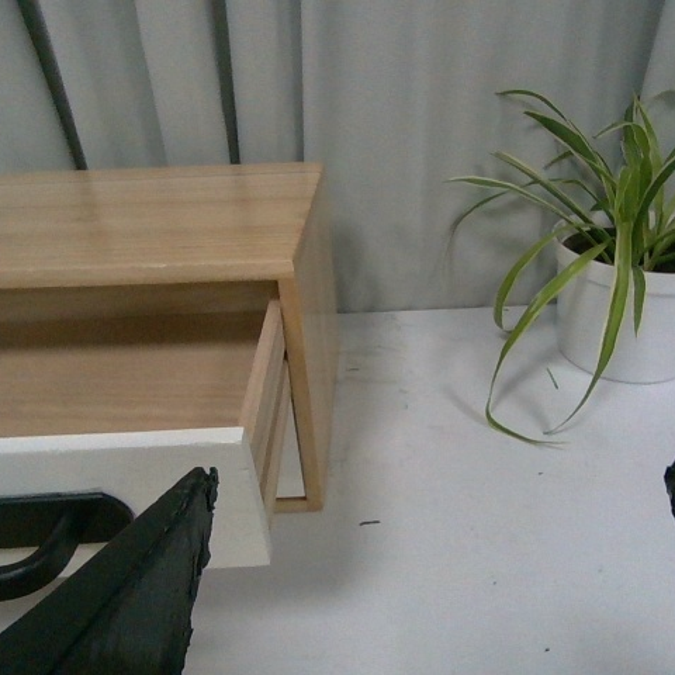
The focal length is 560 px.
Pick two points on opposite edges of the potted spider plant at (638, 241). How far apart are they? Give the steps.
Actual size ≈ 29.2 cm
Endpoints: (635, 96), (641, 382)
Size in pixels = sqrt((641 - 635)^2 + (382 - 96)^2) = 286 px
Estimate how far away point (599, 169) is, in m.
0.548
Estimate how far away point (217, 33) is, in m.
0.544
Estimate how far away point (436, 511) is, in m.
0.439
